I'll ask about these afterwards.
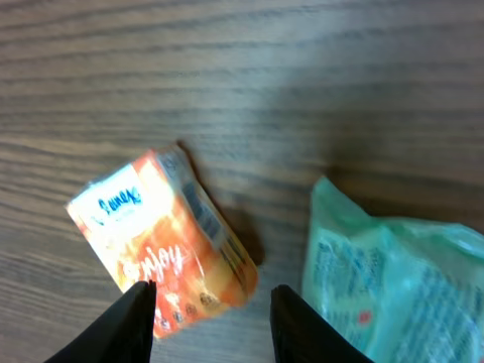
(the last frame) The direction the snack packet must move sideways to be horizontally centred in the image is right.
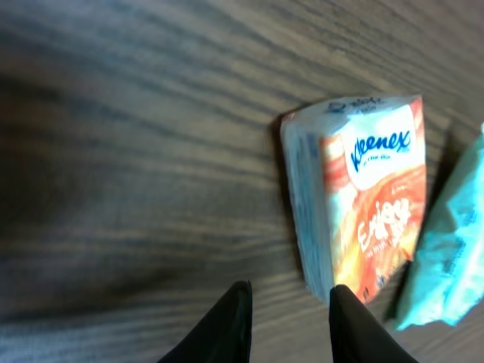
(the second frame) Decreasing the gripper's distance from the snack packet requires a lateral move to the right.
